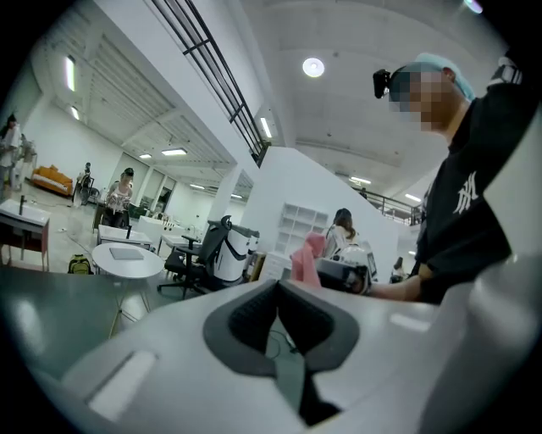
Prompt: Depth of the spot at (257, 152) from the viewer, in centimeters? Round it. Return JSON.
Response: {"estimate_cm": 386}

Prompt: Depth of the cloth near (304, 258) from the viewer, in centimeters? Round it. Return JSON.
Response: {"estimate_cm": 19}

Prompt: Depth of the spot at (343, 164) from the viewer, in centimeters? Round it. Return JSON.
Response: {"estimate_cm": 573}

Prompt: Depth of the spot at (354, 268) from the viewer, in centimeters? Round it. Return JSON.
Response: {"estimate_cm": 20}

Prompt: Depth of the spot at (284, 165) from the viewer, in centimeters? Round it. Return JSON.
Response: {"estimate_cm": 362}

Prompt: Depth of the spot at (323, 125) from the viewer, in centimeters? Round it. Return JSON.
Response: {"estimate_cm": 448}

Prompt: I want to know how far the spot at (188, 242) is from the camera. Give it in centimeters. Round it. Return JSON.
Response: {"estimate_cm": 220}

